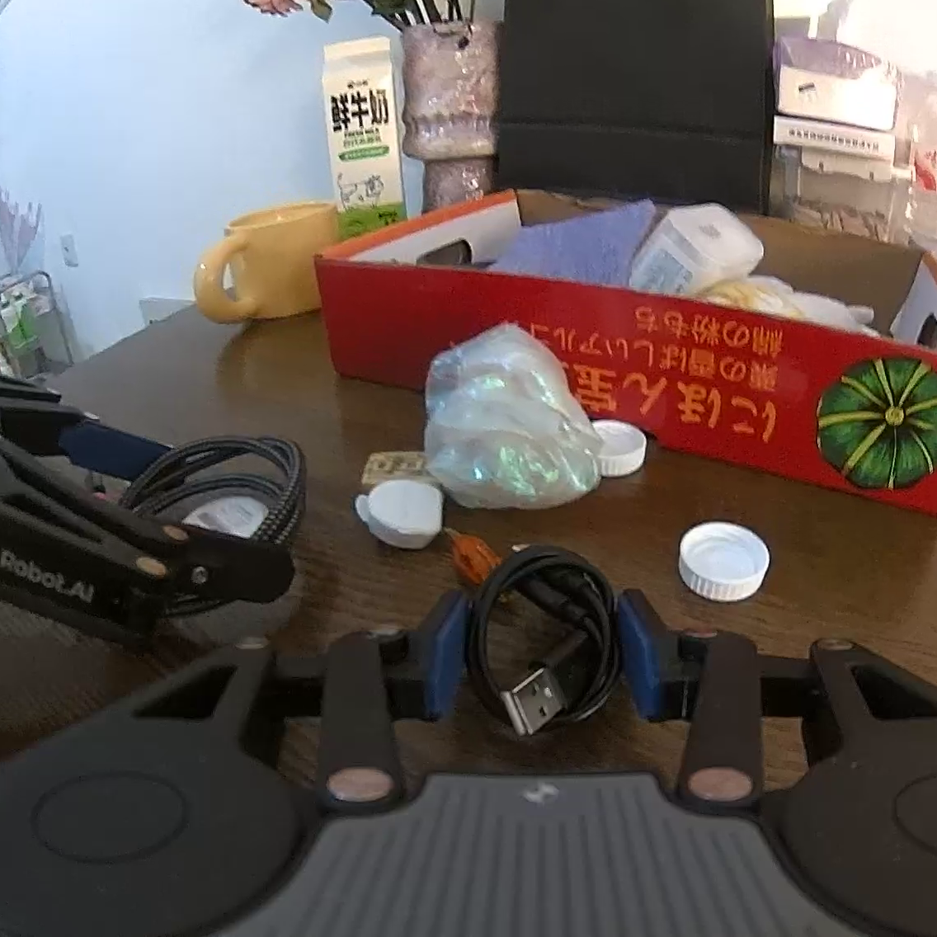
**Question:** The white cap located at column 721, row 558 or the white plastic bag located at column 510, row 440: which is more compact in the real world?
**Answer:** The white cap

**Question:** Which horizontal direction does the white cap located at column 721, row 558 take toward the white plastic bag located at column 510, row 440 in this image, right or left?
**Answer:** Left

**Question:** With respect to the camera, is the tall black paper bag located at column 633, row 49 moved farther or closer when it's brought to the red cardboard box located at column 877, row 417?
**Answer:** Closer

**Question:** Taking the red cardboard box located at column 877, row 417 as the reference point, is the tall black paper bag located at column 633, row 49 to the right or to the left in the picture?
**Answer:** Left

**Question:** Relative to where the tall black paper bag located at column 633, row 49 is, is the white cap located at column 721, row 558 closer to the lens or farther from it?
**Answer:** Closer

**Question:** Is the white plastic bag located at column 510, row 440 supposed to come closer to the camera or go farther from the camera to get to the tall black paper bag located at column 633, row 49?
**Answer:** Farther

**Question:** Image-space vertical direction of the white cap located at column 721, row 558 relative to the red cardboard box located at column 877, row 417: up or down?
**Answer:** Down

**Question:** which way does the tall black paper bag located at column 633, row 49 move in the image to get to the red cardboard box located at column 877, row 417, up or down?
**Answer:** Down

